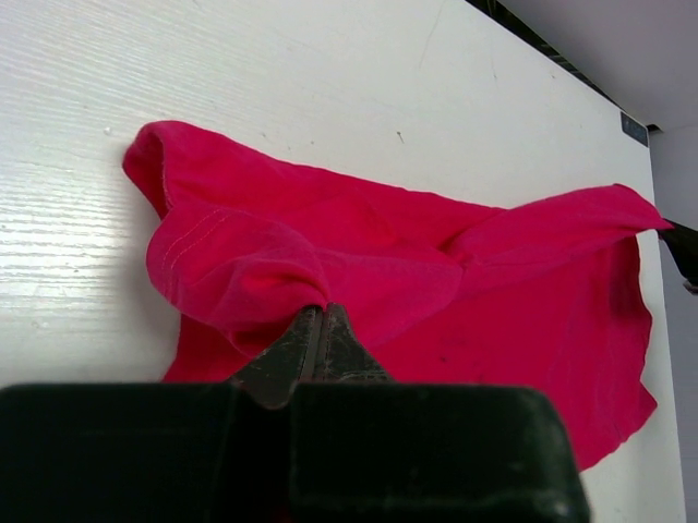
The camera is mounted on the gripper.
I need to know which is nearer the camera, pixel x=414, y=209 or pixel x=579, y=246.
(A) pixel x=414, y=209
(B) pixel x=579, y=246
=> (A) pixel x=414, y=209
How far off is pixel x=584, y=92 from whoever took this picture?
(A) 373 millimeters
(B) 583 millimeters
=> (B) 583 millimeters
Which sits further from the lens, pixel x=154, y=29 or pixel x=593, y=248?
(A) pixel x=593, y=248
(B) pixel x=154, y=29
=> (A) pixel x=593, y=248
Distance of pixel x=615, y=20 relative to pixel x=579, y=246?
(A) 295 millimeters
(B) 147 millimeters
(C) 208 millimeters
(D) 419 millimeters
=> (A) 295 millimeters
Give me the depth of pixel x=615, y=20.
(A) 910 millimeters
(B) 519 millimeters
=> (B) 519 millimeters
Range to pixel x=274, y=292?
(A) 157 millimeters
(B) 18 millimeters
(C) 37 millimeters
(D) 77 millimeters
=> (A) 157 millimeters
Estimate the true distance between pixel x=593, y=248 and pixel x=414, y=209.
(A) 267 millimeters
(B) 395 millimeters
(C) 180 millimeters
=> (A) 267 millimeters
